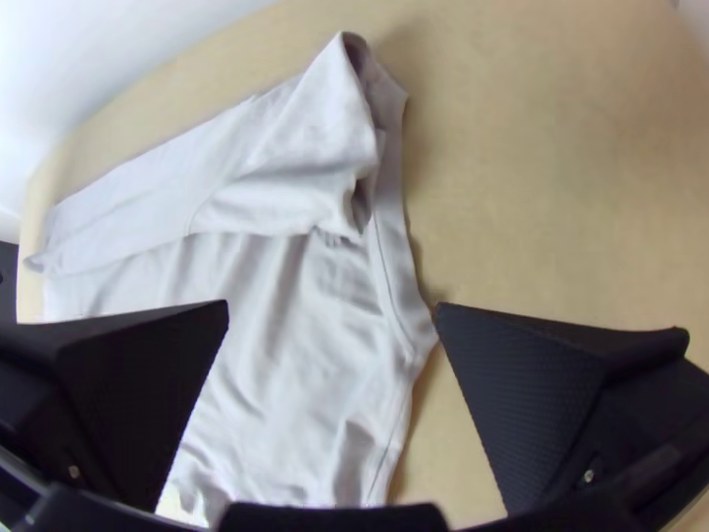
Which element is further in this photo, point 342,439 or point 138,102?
point 138,102

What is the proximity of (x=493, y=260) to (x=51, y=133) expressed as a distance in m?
0.750

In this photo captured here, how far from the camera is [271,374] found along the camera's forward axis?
0.247 m

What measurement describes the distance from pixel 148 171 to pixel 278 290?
0.223m

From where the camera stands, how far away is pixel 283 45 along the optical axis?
0.279 metres

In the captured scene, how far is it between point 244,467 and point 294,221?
0.216 meters

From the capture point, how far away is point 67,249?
1.236 feet

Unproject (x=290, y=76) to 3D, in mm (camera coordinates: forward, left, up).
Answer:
(271, 58, 173)

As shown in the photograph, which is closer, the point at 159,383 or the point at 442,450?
the point at 159,383

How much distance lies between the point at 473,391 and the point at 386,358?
5.32 inches

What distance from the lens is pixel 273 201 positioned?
0.750 feet

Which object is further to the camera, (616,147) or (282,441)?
(282,441)

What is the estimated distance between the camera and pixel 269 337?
251 mm

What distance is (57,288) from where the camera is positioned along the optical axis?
38.5 centimetres

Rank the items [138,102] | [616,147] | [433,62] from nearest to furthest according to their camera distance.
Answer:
[616,147] < [433,62] < [138,102]

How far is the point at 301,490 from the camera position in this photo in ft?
0.749

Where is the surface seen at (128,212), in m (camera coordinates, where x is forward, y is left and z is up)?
(0.321, 0.257, 0.055)

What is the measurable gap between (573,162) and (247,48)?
330 mm

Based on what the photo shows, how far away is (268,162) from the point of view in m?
0.248

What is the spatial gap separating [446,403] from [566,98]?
9.18 inches

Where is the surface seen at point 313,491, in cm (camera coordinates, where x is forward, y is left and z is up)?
(22.5, 2.9, -18.1)

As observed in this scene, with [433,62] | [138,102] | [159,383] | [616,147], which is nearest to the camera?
[159,383]

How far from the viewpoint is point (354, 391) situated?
8.90 inches
